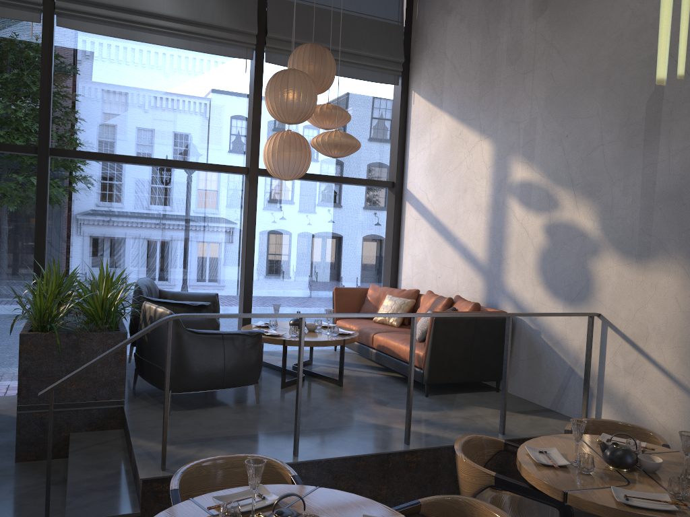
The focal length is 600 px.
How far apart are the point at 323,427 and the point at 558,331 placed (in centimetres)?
211

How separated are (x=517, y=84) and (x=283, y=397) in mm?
3460

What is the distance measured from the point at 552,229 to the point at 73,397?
3922 millimetres

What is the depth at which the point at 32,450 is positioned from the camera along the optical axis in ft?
13.7

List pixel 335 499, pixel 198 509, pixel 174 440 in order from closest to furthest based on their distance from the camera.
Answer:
pixel 198 509 → pixel 335 499 → pixel 174 440

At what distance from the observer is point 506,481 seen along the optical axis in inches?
116

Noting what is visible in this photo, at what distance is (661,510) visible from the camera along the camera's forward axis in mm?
2579

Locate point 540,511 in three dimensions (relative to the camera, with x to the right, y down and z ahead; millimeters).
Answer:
(1056, 1374, 3235)

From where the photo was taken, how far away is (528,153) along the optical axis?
17.3 feet

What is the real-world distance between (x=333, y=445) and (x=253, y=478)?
1.58 metres

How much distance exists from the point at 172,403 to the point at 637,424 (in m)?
3.35

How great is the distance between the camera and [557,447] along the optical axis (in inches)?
131

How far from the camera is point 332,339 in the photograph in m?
5.20

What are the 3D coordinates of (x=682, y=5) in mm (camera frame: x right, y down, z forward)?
(1893, -1417, 3347)

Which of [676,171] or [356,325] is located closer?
[676,171]

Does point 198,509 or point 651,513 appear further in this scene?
point 651,513

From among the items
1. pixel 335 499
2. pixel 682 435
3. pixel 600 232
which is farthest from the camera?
pixel 600 232

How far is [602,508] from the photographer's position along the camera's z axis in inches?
103

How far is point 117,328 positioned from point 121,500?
1.73 m

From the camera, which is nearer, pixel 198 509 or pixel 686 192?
pixel 198 509

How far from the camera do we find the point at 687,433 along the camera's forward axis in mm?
2989

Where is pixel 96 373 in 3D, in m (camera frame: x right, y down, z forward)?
(-1.79, 0.83, 4.31)

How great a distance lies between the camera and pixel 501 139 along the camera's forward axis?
5610mm
